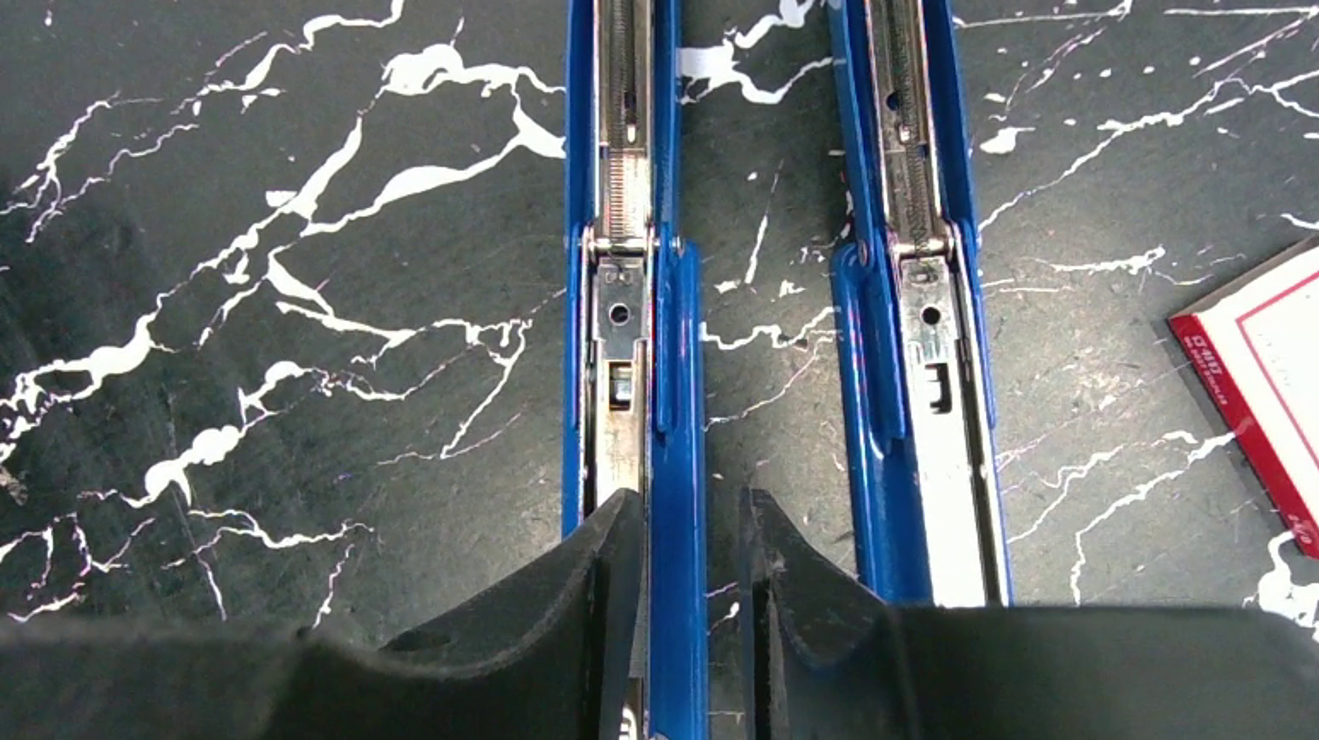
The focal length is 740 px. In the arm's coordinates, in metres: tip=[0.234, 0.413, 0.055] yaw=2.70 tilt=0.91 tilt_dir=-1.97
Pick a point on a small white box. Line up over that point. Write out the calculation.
Small white box: at (1294, 340)
Spot straight below the gripper: (692, 498)
Error right in the image ≈ 0.139 m
Error up in the image ≈ 0.035 m
Image right, in the arm's axes = (cos(yaw), sin(yaw)) = (cos(2.70), sin(2.70)) = (-0.904, 0.427)
Image up, in the arm's axes = (-sin(yaw), cos(yaw)) = (-0.427, -0.904)
Move = error right · image right + error up · image up = 0.139 · (-0.904, 0.427) + 0.035 · (-0.427, -0.904) = (-0.141, 0.028) m
Target = tip + move = (0.234, 0.413) + (-0.141, 0.028) = (0.093, 0.441) m
Distance to move = √((-0.141)² + 0.028²) = 0.144 m
Lined up before moving (within 0.02 m)? 0.144 ≥ 0.02, so no
